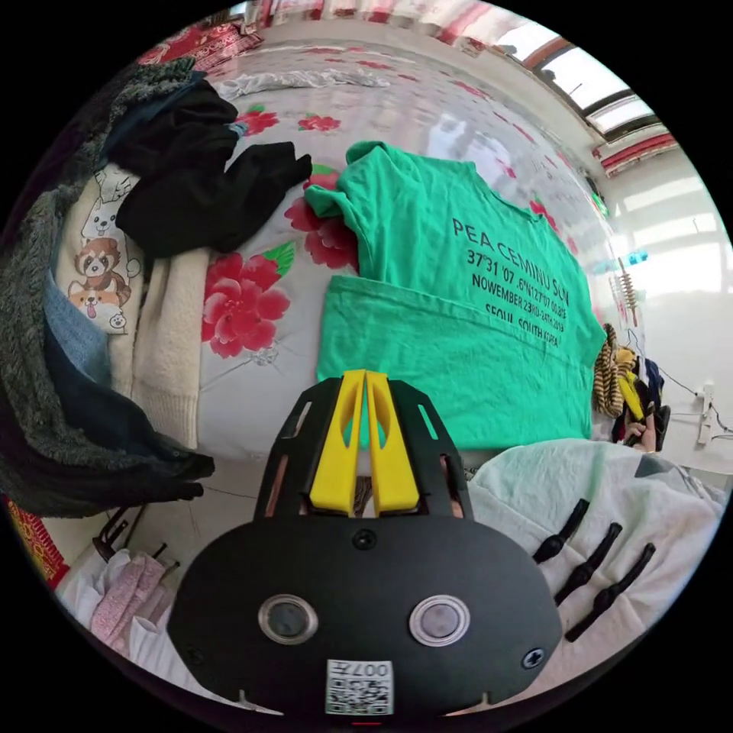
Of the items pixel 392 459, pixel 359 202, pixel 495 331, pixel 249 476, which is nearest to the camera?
pixel 392 459

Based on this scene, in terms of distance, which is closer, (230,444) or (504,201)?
(230,444)

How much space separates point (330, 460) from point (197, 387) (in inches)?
8.48

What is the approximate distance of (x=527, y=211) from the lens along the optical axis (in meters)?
0.33

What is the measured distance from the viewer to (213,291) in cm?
20.7

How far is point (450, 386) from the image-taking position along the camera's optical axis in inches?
10.40

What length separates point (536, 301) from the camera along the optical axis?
0.32m

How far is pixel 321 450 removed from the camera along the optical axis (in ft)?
0.25

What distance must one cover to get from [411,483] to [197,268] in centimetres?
28.1

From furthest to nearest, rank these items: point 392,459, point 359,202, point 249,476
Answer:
point 249,476, point 359,202, point 392,459

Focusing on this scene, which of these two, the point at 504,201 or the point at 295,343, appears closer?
the point at 295,343

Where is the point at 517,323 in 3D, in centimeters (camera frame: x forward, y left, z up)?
(30.4, -24.8, 8.3)

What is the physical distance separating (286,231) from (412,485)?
291 mm

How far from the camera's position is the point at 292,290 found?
0.23 metres

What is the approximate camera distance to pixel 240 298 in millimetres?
216

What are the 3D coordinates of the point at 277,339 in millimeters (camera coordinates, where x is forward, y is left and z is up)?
(226, 102, 37)

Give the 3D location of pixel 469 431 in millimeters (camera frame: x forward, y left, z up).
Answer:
(270, -138, -81)

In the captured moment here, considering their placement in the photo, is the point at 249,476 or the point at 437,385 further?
the point at 249,476

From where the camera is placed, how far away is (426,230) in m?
0.25

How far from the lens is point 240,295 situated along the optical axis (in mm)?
216

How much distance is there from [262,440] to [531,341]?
43.5cm

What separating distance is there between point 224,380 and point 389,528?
0.23 m
